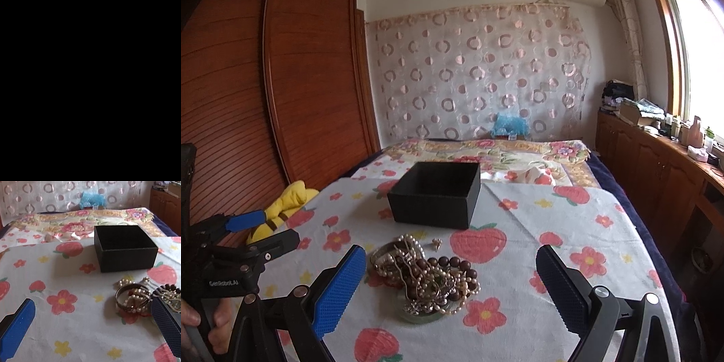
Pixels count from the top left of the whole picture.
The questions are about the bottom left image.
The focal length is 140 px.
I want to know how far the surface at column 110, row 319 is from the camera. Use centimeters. Around 22.3 centimeters
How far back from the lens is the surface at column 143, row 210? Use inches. Around 53.6 inches
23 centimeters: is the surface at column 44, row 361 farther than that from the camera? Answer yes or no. No
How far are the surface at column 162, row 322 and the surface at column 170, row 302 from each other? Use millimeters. Around 163 millimeters
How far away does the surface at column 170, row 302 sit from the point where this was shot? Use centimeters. Around 22.3 centimeters
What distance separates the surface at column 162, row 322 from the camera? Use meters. Around 0.089 meters
